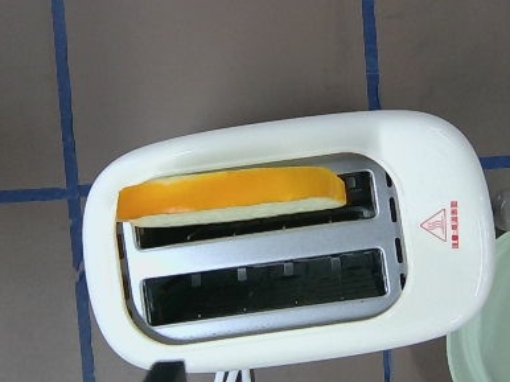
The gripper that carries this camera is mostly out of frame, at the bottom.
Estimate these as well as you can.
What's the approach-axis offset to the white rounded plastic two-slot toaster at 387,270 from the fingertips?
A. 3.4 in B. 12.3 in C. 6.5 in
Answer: C
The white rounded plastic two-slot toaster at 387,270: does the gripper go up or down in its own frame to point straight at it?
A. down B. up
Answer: A
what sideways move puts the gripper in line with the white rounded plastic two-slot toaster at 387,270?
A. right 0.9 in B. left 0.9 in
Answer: A
